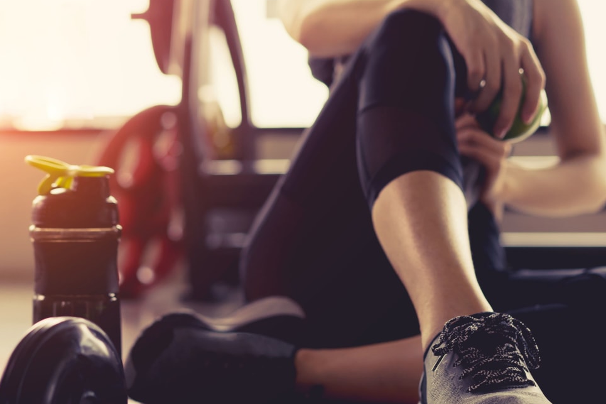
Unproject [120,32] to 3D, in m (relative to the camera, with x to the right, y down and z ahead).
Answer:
(-0.76, -0.70, 3.38)

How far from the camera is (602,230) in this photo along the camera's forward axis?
3370 millimetres

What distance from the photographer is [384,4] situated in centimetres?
111

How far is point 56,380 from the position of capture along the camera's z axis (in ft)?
1.99

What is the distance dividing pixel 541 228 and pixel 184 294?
1525 mm

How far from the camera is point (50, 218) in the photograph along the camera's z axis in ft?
3.11

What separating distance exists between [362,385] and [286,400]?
11 centimetres

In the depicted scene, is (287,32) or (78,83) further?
(78,83)

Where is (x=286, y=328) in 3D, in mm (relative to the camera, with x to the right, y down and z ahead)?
(-24, 178, 1149)

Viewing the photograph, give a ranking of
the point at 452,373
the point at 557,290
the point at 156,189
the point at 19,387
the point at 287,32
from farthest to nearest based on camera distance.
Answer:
1. the point at 156,189
2. the point at 287,32
3. the point at 557,290
4. the point at 452,373
5. the point at 19,387

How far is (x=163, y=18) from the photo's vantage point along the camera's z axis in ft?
8.28

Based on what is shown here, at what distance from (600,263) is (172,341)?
1.85 metres

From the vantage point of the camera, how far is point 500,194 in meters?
1.25

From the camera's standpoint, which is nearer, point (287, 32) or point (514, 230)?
point (287, 32)

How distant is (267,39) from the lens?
347 cm

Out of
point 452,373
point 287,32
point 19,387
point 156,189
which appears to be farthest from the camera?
point 156,189

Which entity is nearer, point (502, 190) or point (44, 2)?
point (502, 190)

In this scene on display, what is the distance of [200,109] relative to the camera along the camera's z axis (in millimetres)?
3064

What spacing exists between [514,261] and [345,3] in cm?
157

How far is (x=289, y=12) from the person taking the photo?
1.27 meters

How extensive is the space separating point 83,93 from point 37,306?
104 inches

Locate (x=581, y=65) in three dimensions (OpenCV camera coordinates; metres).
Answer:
(0.44, -0.22, 1.36)
